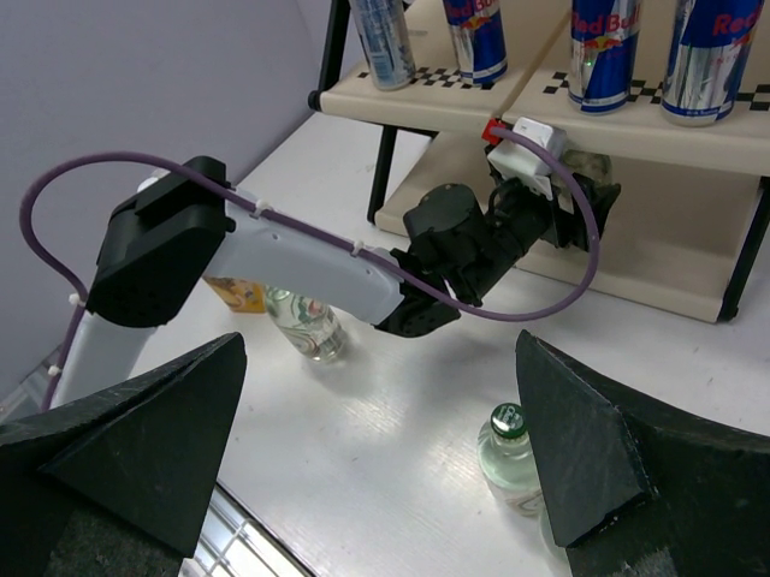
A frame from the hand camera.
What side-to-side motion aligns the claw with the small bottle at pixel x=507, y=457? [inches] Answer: Something like 3.5 in right.
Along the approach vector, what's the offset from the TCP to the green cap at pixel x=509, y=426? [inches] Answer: Approx. 2.2 in.
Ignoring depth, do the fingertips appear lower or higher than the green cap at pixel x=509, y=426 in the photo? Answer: The fingertips are higher in the photo.
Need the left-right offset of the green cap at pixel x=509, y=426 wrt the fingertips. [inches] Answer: I'd say 3.4 in right.
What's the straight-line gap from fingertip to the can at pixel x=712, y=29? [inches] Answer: Close to 13.5 in.
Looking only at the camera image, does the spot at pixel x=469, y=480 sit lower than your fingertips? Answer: Yes.
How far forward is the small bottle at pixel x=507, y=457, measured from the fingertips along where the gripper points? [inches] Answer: That'd be 1.8 in.
